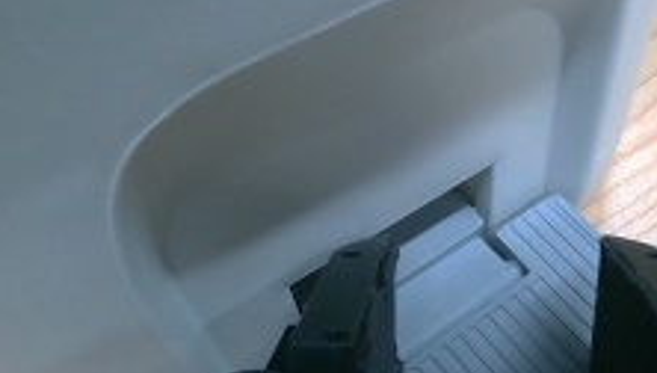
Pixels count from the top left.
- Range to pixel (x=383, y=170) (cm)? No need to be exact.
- It's 10 cm away.
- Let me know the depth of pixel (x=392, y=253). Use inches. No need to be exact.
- Around 4 in.
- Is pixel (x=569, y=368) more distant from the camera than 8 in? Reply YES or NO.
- NO
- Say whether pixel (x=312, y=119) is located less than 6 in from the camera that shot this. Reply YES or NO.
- YES
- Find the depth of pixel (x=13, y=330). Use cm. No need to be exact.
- 7 cm or so.
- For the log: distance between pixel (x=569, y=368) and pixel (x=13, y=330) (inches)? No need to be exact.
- I get 3 in.
